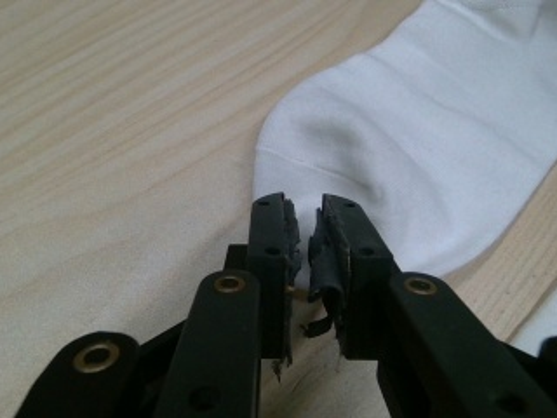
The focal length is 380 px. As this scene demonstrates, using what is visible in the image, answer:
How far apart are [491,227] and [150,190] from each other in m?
0.110

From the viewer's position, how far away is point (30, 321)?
0.099 m

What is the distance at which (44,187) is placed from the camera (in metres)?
0.117

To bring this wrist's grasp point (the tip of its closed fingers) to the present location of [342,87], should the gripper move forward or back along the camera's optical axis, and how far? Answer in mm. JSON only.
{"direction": "forward", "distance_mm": 24}

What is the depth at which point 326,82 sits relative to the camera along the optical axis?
0.451 ft

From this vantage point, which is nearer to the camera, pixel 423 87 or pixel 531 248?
pixel 531 248

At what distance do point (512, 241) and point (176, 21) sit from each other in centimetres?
15.3

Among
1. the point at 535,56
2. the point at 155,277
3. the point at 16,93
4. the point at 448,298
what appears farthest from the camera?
the point at 535,56

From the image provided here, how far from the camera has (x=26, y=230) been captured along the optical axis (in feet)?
0.362

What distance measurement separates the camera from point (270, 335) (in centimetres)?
7.2

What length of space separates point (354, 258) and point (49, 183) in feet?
0.326

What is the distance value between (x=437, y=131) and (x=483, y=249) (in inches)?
1.67

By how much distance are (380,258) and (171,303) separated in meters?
0.061

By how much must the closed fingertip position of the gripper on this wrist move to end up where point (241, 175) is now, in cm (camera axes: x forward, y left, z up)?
(1.0, 2.0, 1.9)

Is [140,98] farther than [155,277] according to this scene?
Yes

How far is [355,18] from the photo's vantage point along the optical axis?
0.555 feet

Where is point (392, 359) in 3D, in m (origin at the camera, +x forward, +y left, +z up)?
(0.069, -0.021, -0.028)

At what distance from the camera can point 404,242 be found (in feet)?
0.332

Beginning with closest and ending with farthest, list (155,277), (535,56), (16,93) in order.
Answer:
(155,277) < (16,93) < (535,56)

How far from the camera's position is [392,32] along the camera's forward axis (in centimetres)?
16.7

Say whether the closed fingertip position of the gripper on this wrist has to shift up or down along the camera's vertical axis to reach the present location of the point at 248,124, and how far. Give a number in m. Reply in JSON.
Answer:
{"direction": "up", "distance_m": 0.038}

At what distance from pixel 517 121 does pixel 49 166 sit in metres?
0.168

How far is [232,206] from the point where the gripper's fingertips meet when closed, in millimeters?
25

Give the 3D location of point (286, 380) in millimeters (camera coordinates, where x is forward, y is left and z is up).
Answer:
(99, -2, -45)

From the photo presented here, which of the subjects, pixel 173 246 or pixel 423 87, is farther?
pixel 423 87

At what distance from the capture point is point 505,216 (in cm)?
12.7

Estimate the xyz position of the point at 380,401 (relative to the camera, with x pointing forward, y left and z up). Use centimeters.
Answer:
(9.9, -2.7, -5.0)
